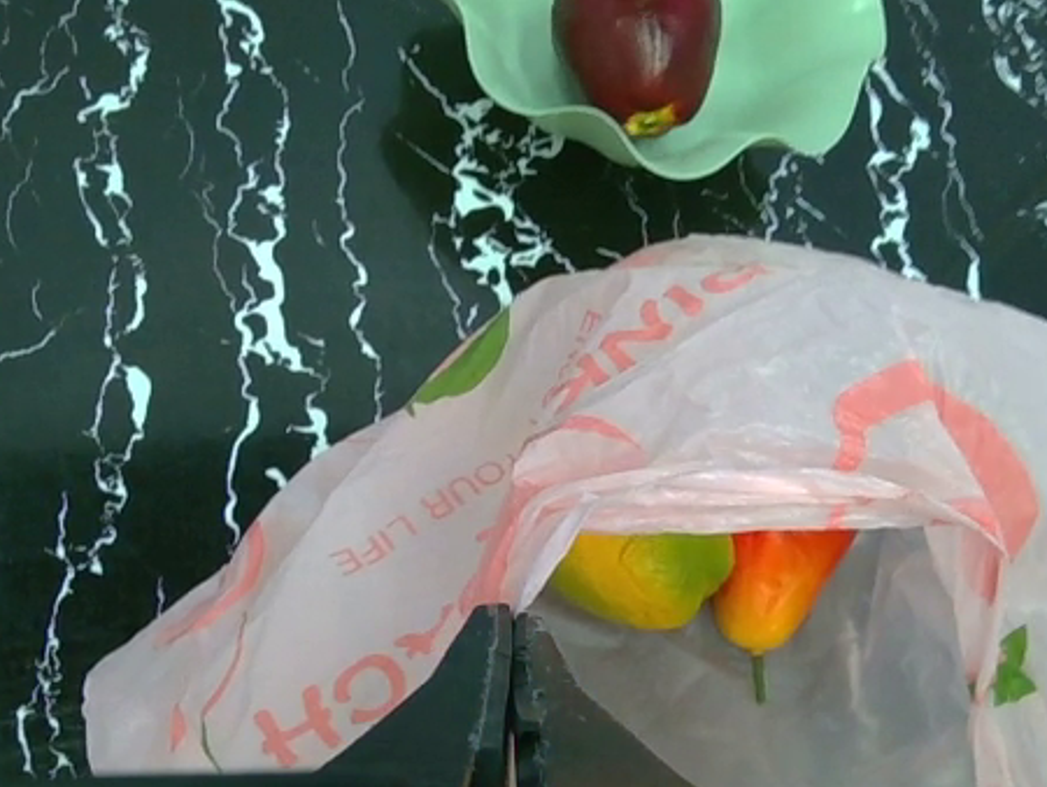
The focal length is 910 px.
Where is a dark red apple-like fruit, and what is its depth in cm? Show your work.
Pixel: (634, 17)
Edges: (559, 47), (717, 47)
Size in the image = 717 - 559 = 158 px
True size ≈ 7.2 cm
Distance from the camera = focal length × true size / size in the image = 910 × 7.2 / 158 = 41.5 cm
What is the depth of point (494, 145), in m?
0.428
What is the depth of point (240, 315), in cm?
37.3
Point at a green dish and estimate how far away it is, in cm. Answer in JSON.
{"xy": [799, 17], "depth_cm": 44.3}
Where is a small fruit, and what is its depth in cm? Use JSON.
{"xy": [654, 580], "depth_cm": 31.8}
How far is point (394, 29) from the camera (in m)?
0.437
